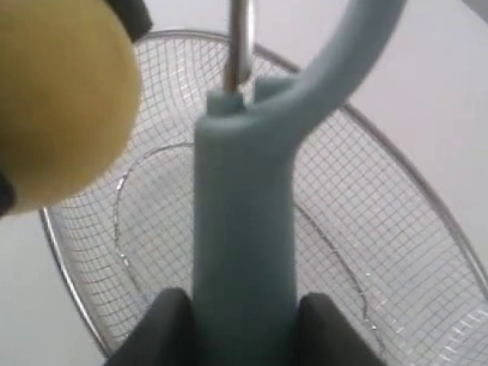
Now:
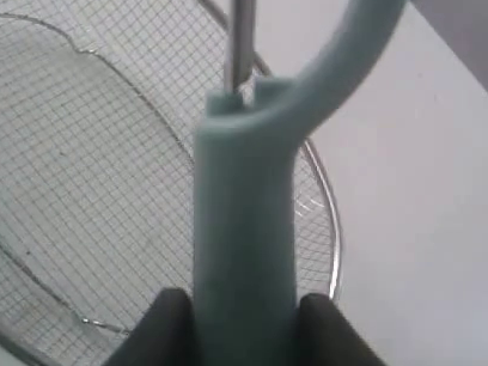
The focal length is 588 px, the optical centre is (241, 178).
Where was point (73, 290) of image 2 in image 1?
out of view
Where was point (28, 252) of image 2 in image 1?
hidden
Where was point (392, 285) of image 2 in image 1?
out of view
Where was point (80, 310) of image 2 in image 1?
out of view
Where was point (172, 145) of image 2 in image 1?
[330, 256]
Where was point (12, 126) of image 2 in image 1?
[189, 245]
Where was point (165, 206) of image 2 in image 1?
hidden
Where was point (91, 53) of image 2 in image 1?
hidden
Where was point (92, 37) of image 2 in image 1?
hidden
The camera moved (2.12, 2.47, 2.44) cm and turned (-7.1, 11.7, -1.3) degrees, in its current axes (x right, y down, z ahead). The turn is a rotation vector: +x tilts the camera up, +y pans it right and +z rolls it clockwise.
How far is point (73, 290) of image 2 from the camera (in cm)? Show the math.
Match in image 1: out of view, so can't triangulate
Estimated depth: about 31.6 cm
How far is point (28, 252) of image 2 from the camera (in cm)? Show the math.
Match in image 1: hidden, so can't triangulate
Estimated depth: about 31.2 cm
